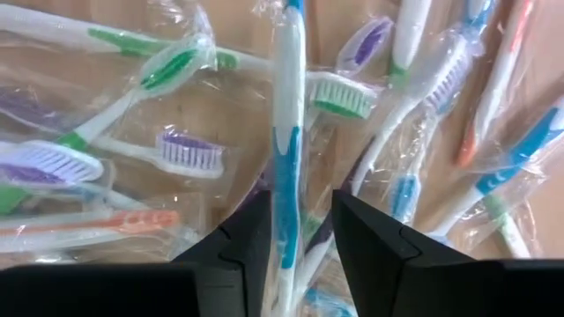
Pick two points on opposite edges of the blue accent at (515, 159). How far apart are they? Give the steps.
Real size ~ 4.9 cm
Opposite edges: (482, 193), (549, 127)
Size in the image = sqrt((549 - 482)**2 + (193 - 127)**2) = 94 px
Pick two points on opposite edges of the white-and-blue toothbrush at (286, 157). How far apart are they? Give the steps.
Real size ~ 1.0 cm
Opposite edges: (274, 157), (301, 158)
Size in the image = sqrt((301 - 274)**2 + (158 - 157)**2) = 27 px
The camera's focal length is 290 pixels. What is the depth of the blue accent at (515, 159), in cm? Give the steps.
Depth = focal length * real size / size in the image = 290 * 4.9 / 94 = 15.1 cm
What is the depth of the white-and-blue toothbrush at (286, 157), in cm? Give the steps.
Depth = focal length * real size / size in the image = 290 * 1.0 / 27 = 10.7 cm
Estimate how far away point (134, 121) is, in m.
0.13
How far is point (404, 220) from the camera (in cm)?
14.0
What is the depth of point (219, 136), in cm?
13.5
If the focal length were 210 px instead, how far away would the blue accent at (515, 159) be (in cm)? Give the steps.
Depth = focal length * real size / size in the image = 210 * 4.9 / 94 = 10.9 cm
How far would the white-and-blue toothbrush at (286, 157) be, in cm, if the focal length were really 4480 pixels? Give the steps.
Depth = focal length * real size / size in the image = 4480 * 1.0 / 27 = 165.9 cm
